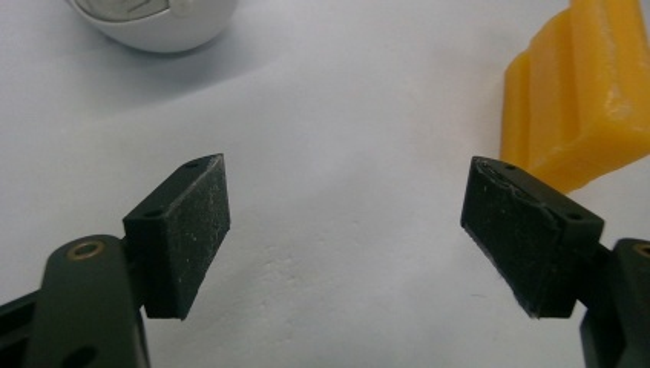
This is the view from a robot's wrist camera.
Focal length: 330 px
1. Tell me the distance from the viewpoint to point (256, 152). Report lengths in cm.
17.5 centimetres
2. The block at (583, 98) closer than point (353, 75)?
Yes
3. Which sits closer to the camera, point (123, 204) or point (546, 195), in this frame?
Point (546, 195)
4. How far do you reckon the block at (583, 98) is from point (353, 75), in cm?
12.0 centimetres
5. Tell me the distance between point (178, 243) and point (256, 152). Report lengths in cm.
10.3 centimetres
